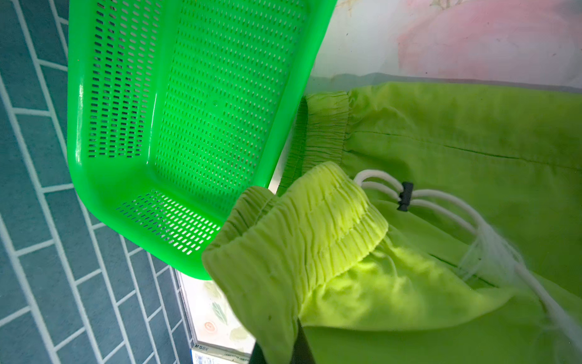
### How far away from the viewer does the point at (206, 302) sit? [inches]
roughly 15.4 inches

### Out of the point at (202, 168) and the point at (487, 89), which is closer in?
the point at (487, 89)

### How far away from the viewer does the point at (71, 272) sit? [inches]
roughly 11.0 inches

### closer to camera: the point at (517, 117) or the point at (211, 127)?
the point at (517, 117)

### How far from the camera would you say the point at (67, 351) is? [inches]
roughly 10.4 inches

